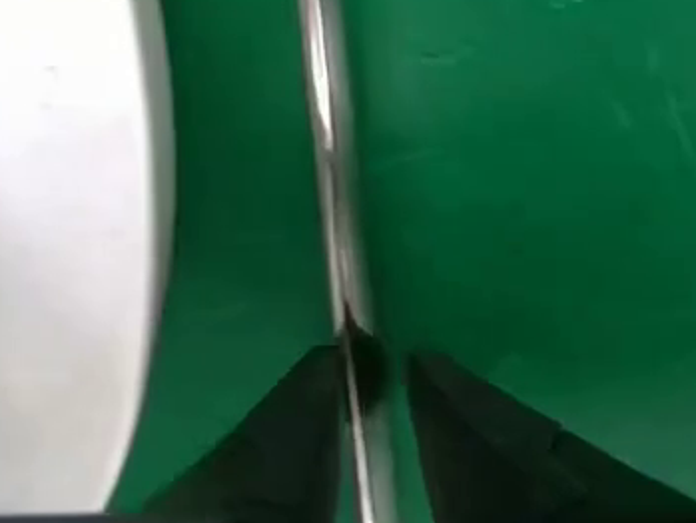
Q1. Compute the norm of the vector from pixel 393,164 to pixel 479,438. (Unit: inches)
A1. It comes to 1.7 inches.

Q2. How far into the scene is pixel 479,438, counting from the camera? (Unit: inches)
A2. It's roughly 3.0 inches from the lens.

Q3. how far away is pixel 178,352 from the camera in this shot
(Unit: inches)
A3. I'd estimate 4.9 inches.

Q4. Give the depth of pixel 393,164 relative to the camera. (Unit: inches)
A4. The depth is 4.0 inches.

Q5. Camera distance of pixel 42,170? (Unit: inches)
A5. Around 4.0 inches.

